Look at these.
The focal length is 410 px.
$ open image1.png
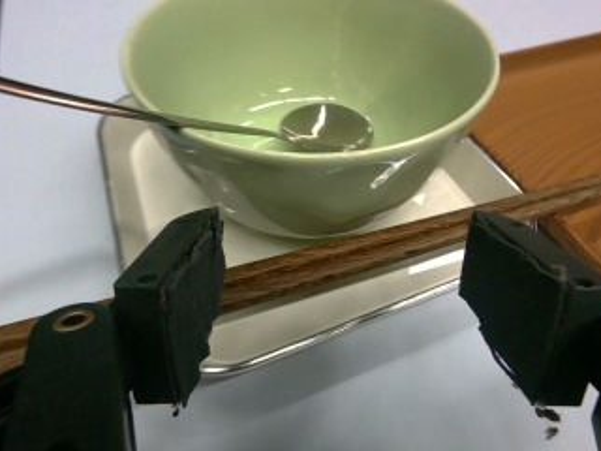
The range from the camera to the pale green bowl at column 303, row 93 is 7.7in.
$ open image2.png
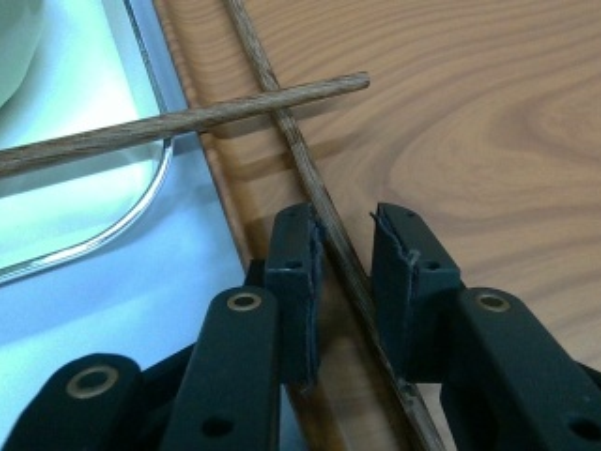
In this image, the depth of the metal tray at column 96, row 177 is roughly 4.6in.
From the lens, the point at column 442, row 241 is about 4.6in away.
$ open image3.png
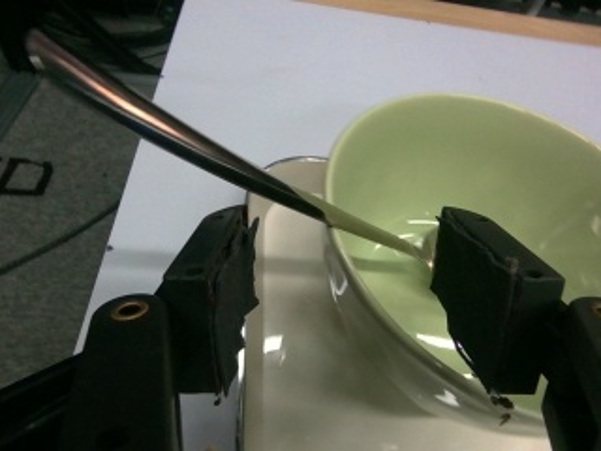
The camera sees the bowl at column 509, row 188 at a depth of 6.7in.
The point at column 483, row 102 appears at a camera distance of 6.2in.
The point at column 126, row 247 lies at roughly 6.8in from the camera.
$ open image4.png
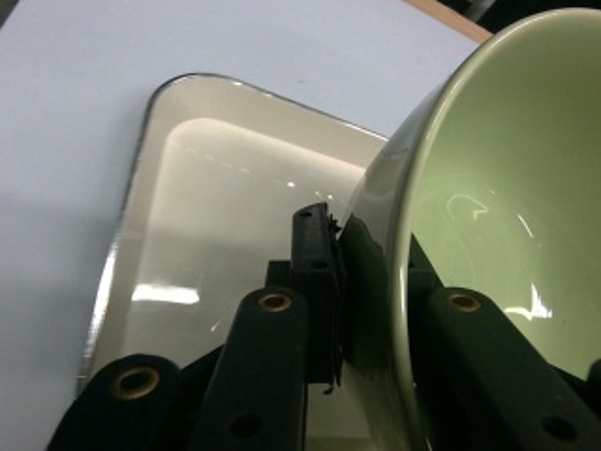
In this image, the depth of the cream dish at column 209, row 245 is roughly 5.7in.
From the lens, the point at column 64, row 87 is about 6.0in away.
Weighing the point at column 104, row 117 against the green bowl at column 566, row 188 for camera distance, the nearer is the green bowl at column 566, row 188.
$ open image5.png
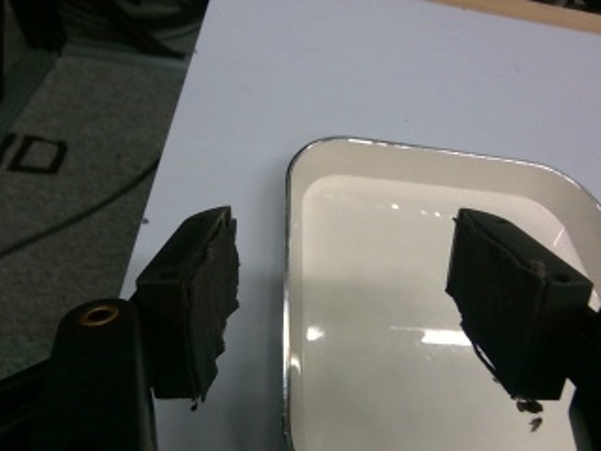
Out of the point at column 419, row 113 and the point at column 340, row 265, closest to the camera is the point at column 340, row 265.
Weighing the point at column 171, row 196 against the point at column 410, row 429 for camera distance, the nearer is the point at column 410, row 429.
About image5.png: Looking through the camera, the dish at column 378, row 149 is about 7.3in away.
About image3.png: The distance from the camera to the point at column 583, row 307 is 2.7in.
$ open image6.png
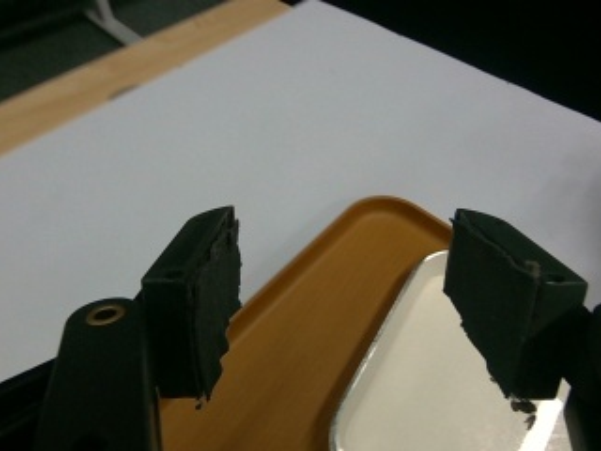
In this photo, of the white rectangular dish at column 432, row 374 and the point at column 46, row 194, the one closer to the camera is the white rectangular dish at column 432, row 374.
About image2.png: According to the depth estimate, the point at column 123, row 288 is 4.3in from the camera.
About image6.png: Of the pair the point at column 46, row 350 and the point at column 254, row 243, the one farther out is the point at column 254, row 243.
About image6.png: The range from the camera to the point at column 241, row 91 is 14.7in.
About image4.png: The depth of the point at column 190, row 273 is 5.4in.
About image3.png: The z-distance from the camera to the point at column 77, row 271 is 32.4in.
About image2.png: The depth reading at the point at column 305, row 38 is 5.4in.
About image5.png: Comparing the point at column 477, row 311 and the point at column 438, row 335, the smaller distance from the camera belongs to the point at column 477, row 311.
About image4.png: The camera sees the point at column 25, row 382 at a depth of 4.1in.
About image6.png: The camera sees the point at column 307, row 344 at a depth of 9.0in.
